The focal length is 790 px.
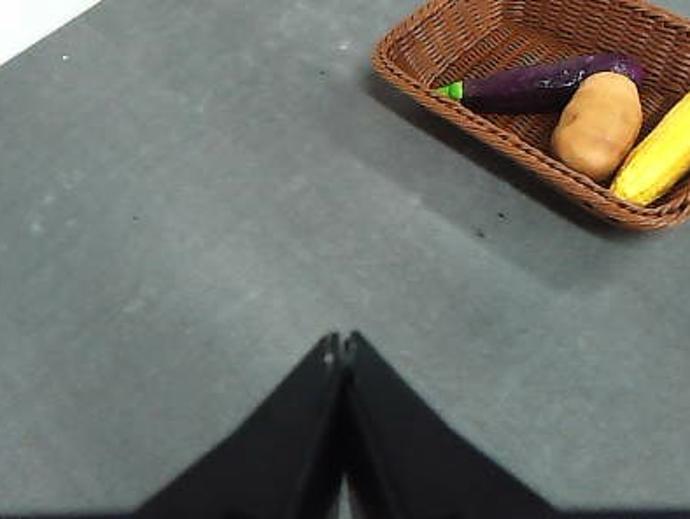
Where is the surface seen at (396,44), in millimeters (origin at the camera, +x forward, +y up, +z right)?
(666, 183, 44)

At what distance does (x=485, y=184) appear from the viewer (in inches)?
25.34

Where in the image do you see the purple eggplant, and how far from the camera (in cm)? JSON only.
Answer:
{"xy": [549, 83], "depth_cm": 62.7}

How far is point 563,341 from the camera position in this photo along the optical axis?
56.1 cm

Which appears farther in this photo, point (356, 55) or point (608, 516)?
point (356, 55)

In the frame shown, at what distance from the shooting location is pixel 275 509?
0.264 ft

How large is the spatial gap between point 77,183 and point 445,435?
0.675 m

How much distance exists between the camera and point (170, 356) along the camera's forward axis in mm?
602

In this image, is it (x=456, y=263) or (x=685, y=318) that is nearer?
(x=685, y=318)

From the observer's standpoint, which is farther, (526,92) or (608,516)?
(526,92)

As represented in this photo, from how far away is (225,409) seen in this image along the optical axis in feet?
1.876

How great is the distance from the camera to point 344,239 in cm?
63.7

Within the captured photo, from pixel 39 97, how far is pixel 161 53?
129 millimetres

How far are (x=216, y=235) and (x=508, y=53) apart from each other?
31.2cm

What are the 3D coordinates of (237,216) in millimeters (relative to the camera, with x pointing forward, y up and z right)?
(667, 36, -91)

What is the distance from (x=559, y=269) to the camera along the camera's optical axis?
593 millimetres

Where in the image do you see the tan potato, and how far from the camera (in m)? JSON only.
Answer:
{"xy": [596, 123], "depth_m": 0.572}

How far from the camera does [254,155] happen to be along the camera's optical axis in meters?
0.702

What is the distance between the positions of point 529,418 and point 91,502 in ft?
0.976

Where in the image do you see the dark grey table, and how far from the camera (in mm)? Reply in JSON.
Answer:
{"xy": [209, 251], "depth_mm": 651}
